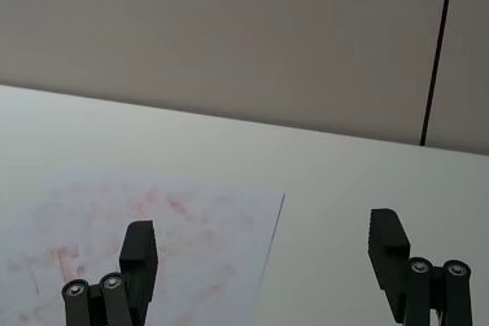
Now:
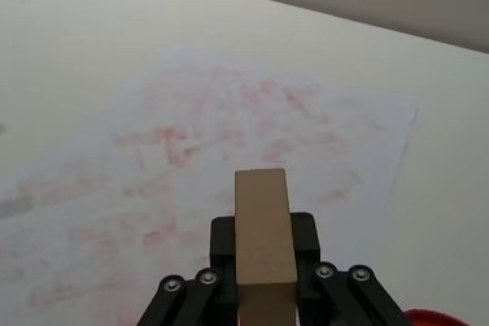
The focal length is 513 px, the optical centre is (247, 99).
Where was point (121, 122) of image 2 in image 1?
[14, 249]
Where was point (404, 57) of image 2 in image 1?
[270, 152]
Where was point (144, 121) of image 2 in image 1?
[37, 244]
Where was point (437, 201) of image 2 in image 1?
[300, 281]
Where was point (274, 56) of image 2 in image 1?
[156, 164]
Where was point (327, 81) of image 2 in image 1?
[204, 182]
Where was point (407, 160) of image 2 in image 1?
[275, 247]
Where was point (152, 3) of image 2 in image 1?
[39, 124]
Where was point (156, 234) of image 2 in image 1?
out of view
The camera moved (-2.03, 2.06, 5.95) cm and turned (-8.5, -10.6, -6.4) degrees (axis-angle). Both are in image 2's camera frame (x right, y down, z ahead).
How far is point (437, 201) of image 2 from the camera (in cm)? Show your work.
Match in image 1: (300, 281)
Lens distortion: small
With the camera's turn undone = (300, 281) rotated by (8.5, 10.6, 6.4) degrees = (378, 213)
Parallax in x = 378 - 437 = -59 px
Pixels from centre = 378 - 247 = 131 px
Depth = (focal length × move right - pixels from centre × move ahead) / parallax = (513 × (-2.03) - 131 × 5.95) / (-59) = (-1041.39 - 779.45) / (-59) = -1820.84 / (-59) = 30.9 cm
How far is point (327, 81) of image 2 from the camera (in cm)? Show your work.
Match in image 1: (204, 182)
Lens distortion: small
With the camera's turn undone = (204, 182) rotated by (8.5, 10.6, 6.4) degrees = (294, 105)
Parallax in x = 294 - 327 = -33 px
Pixels from centre = 294 - 247 = 47 px
Depth = (focal length × move right - pixels from centre × move ahead) / parallax = (513 × (-2.03) - 47 × 5.95) / (-33) = (-1041.39 - 279.65) / (-33) = -1321.04 / (-33) = 40.0 cm
